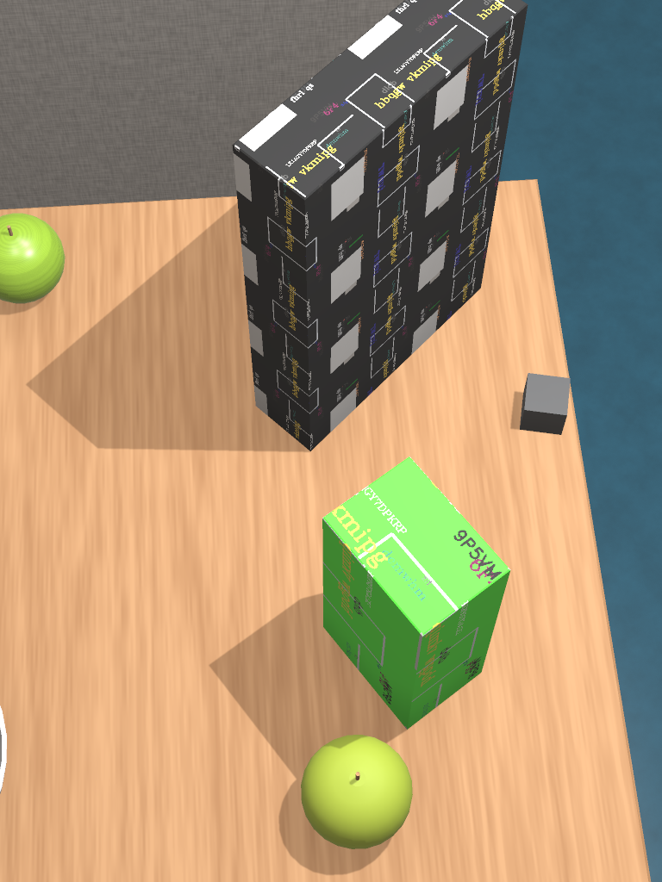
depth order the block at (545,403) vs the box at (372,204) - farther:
The block.
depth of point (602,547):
2067 millimeters.
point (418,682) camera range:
900 millimeters.
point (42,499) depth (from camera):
1056 millimeters.
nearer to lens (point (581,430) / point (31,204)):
Point (31,204).
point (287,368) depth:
992 millimeters.
